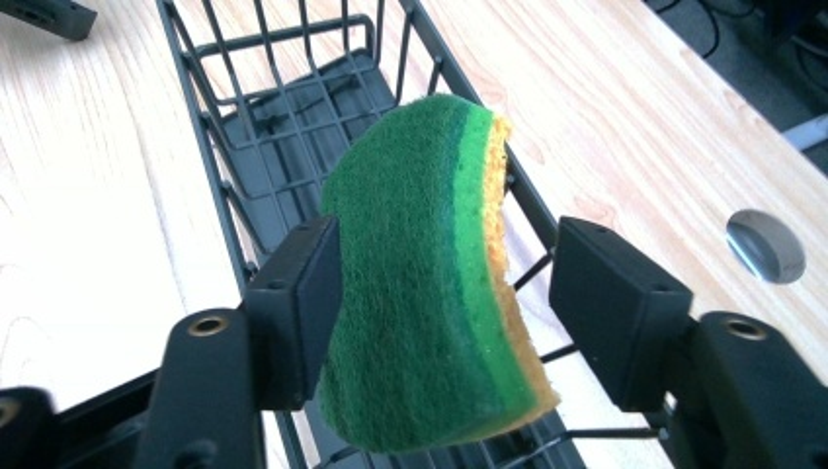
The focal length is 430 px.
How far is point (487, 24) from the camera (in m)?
0.313
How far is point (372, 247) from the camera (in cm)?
12.8
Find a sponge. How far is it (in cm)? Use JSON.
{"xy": [432, 382], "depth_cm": 10.5}
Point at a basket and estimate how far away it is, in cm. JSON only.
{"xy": [299, 112], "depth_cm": 22.6}
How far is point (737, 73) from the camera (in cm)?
129.1
